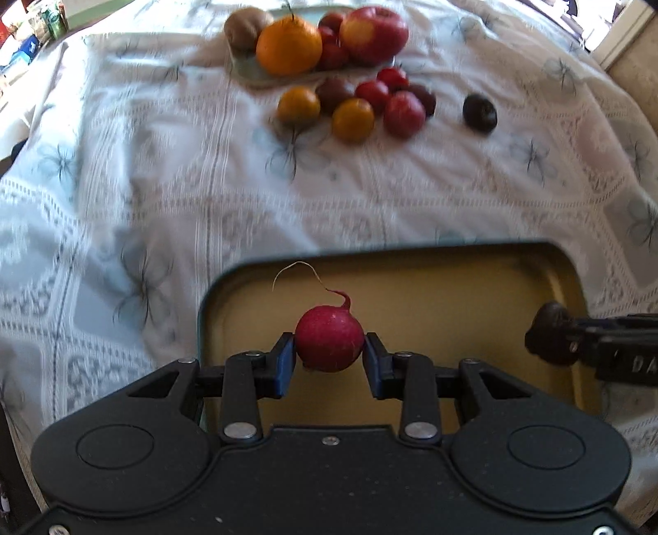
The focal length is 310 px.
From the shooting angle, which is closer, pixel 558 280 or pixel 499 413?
pixel 499 413

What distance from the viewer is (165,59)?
0.278 metres

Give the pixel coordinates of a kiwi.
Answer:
[244, 27]

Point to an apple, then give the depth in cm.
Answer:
(374, 35), 24.8 cm

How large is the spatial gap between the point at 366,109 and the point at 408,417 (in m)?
0.244

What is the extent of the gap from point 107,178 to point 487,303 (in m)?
0.348

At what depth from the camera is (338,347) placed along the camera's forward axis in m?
0.134

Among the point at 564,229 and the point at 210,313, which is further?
the point at 564,229

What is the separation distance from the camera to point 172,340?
7.73 inches

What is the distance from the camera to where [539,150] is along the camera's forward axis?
0.283 m

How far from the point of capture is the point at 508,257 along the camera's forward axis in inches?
9.38

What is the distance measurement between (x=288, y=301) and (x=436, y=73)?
0.318m

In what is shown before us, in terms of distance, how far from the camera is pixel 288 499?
0.042 m

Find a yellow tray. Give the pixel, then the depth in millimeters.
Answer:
(472, 288), 231 millimeters

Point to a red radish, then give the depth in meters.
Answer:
(329, 343), 0.134 meters

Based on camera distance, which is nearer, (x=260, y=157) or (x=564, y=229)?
(x=260, y=157)

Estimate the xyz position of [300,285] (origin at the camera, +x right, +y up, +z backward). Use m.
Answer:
(-0.022, -0.012, -0.213)

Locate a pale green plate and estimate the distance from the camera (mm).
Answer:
(251,71), 273 mm

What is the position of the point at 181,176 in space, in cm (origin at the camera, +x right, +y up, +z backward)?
(-11.9, 7.2, -21.4)

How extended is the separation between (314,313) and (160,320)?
0.433 ft

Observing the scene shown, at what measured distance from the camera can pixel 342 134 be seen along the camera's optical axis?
0.815 ft

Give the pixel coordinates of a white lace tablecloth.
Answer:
(123, 185)

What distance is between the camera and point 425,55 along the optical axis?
1.042 ft
